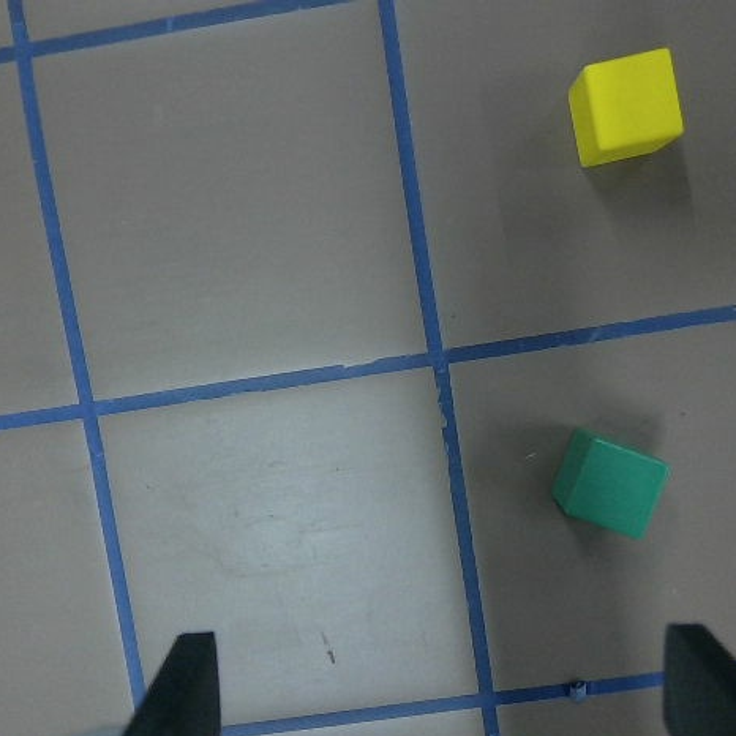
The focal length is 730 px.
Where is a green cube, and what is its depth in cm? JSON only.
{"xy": [607, 485], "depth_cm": 44.9}
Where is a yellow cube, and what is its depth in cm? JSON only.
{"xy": [624, 98], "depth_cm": 42.2}
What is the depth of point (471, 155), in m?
0.47
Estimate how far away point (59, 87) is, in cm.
47.8
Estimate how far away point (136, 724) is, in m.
0.11
